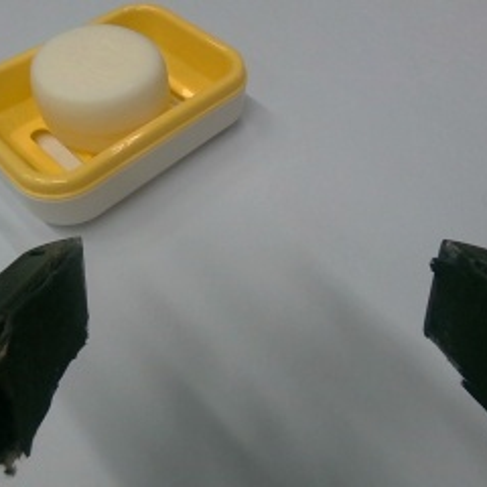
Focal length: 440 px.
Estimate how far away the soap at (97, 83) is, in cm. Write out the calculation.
Physical size ≈ 6.2 cm
Edge pixels: (40, 112), (158, 53)
Apparent size = √((158 - 40)² + (112 - 53)²) = 132 px
Depth = focal length · physical size / apparent size = 440 · 6.2 / 132 = 20.7 cm
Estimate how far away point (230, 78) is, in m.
0.218
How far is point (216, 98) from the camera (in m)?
0.215
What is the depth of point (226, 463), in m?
0.157
